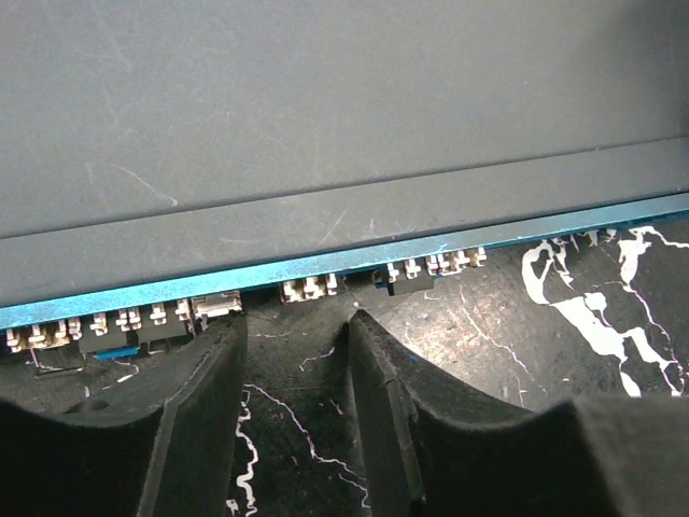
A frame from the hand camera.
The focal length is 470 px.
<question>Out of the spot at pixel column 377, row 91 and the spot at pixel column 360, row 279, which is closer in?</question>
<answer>spot at pixel column 377, row 91</answer>
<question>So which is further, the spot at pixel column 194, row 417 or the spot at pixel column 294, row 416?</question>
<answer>spot at pixel column 294, row 416</answer>
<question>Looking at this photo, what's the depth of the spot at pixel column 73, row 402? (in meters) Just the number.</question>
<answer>0.135</answer>
